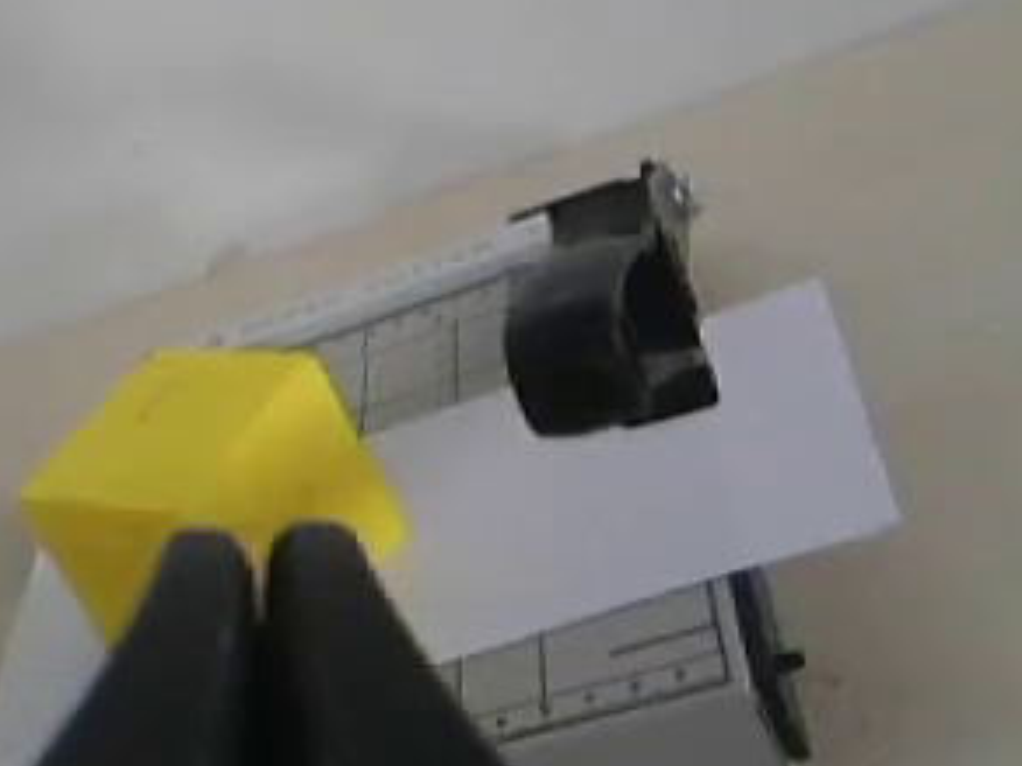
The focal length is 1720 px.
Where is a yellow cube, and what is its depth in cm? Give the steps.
Pixel: (229, 438)
Edge pixels: (35, 529), (355, 428)
Size in pixels = sqrt((355 - 35)^2 + (529 - 428)^2) = 336 px
Actual size: about 8.5 cm
Depth = focal length * actual size / size in pixels = 1720 * 8.5 / 336 = 43.5 cm
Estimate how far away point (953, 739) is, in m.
0.370
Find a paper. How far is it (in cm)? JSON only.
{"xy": [540, 533], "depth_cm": 42.9}
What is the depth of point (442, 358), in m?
0.523
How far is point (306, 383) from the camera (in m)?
0.428
